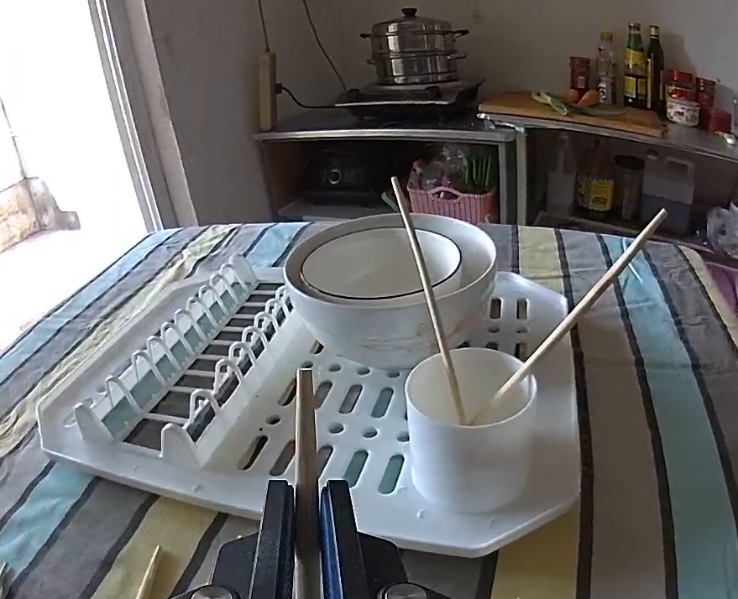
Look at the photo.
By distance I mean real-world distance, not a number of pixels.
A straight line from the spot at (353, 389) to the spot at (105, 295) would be 36.6 centimetres long.
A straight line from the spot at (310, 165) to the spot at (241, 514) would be 141.1 centimetres long.
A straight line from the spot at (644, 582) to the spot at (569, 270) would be 33.9 centimetres long.
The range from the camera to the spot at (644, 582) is 20.9 centimetres.
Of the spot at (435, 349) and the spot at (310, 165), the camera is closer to the spot at (435, 349).
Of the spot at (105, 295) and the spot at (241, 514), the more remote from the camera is the spot at (105, 295).
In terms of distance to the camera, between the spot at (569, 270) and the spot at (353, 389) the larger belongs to the spot at (569, 270).
